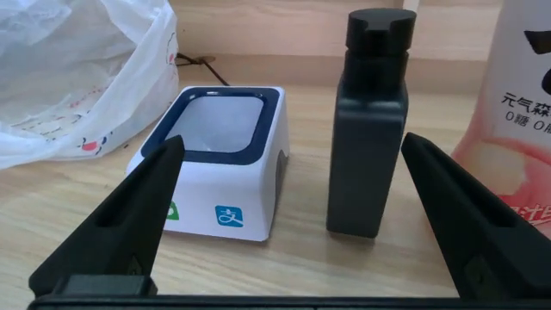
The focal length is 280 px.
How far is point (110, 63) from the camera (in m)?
0.506
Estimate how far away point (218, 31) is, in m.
0.538
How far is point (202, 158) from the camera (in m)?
0.179
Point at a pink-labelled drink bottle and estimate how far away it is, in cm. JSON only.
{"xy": [516, 112], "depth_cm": 12.3}
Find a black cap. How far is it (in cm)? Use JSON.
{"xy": [379, 33], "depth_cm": 11.5}
